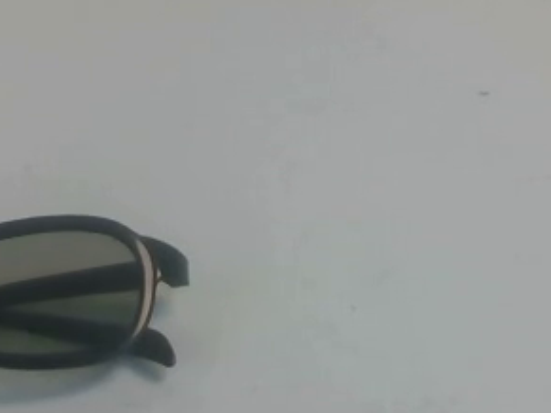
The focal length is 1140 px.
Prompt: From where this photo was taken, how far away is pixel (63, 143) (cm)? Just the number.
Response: 41.7

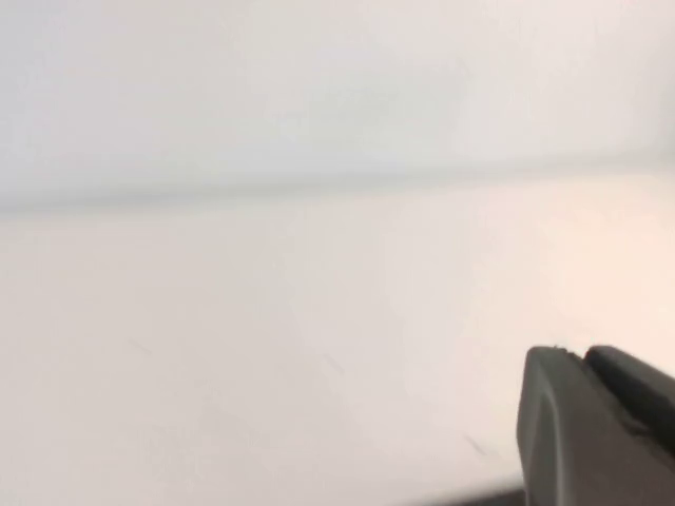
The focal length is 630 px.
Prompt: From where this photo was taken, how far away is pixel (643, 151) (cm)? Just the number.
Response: 85.6

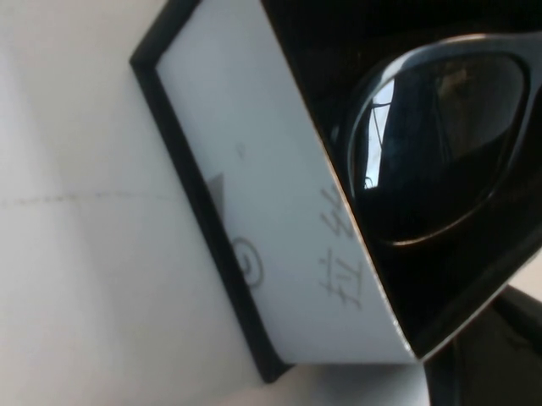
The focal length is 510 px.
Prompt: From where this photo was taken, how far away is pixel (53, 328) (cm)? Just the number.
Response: 7.6

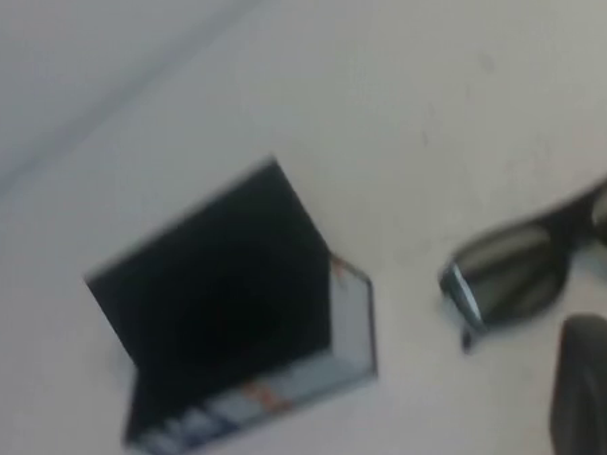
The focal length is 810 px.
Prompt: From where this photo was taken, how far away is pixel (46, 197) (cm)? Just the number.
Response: 100.7

